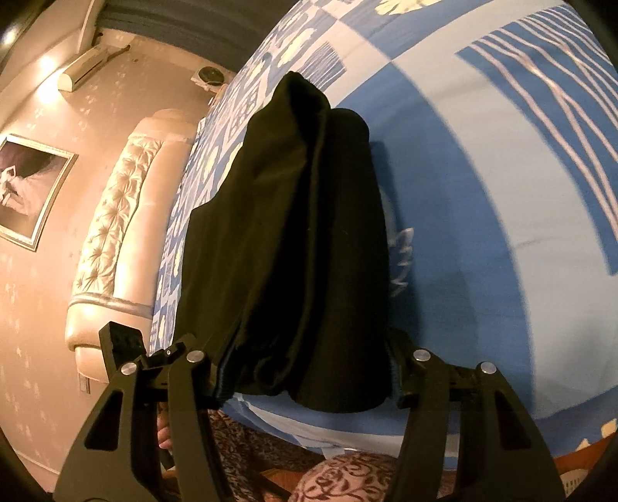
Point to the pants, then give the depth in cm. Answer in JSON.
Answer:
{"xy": [294, 239], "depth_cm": 10.5}

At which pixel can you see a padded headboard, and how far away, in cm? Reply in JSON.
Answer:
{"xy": [116, 232], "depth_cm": 107.8}

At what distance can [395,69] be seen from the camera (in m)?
0.141

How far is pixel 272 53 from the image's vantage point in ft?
1.802

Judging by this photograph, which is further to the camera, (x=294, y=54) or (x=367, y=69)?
(x=294, y=54)

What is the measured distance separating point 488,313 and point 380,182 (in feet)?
0.310

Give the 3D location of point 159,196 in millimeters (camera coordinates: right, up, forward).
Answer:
(-962, 339, 1278)

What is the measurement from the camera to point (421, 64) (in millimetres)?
121

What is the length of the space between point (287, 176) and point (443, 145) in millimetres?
85

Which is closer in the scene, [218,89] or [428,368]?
[428,368]

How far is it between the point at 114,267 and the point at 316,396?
1.426 metres

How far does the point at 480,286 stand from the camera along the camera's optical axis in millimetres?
78

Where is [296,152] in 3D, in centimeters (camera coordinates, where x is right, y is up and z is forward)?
(-0.6, 4.9, 11.4)

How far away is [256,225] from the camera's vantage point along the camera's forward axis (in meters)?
0.119

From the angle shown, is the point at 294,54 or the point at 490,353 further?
the point at 294,54

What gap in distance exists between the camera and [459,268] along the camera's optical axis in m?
0.087

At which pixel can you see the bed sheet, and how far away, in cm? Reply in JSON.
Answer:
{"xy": [483, 193], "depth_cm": 8.3}

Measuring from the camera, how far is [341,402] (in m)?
0.082

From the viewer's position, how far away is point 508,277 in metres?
0.069

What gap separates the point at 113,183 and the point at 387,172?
5.845 feet
